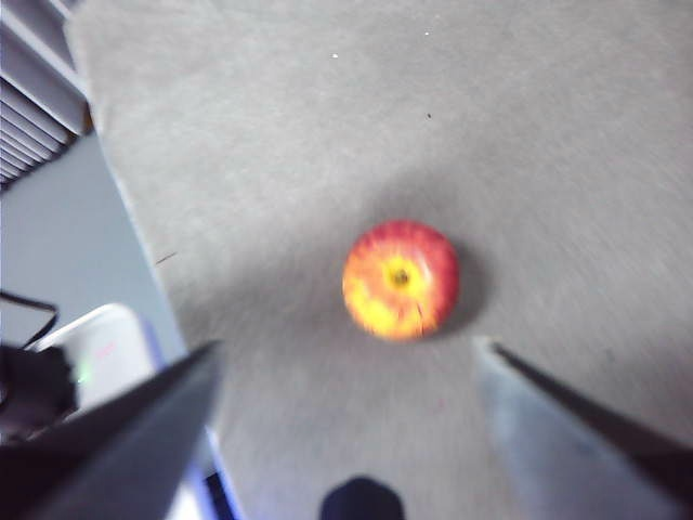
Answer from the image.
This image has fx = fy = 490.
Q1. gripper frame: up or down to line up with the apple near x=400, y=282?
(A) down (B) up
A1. A

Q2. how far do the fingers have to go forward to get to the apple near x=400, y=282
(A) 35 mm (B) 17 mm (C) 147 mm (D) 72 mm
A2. C

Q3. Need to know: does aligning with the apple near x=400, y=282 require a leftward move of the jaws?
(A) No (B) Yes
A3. A

